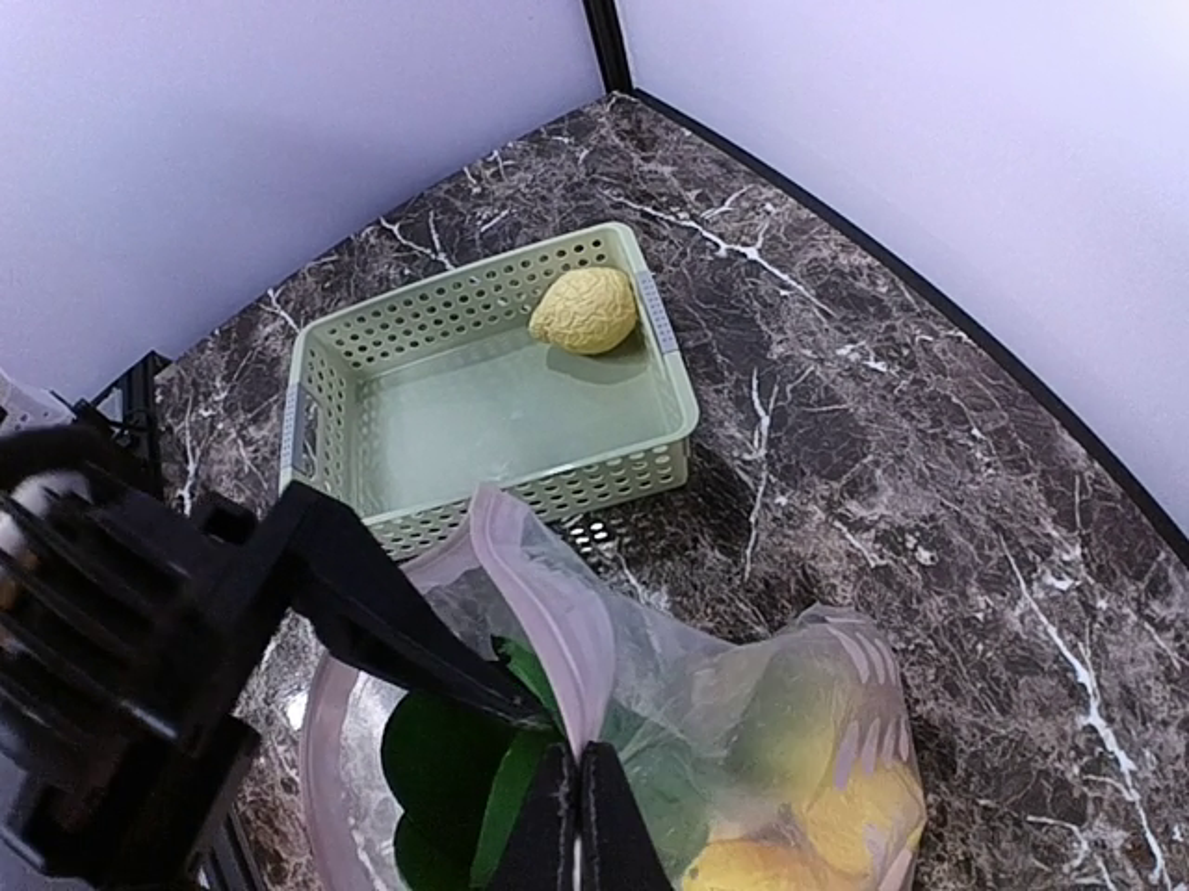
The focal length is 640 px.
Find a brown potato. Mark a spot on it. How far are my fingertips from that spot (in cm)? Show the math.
Where the fingertips would meet: at (579, 770), depth: about 9.4 cm
Brown potato: at (586, 309), depth: about 47.2 cm
Ahead = object depth - fingertip depth = 47.2 - 9.4 = 37.8 cm
Right of the fingertips: about 0.7 cm
Down from the fingertips: about -15.6 cm
Total distance = sqrt(ahead^2 + right^2 + down^2) = sqrt(37.8^2 + 0.7^2 + (-15.6)^2) = 40.9 cm
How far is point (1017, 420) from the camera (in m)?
0.408
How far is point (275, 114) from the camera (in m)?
0.597
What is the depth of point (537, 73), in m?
0.724
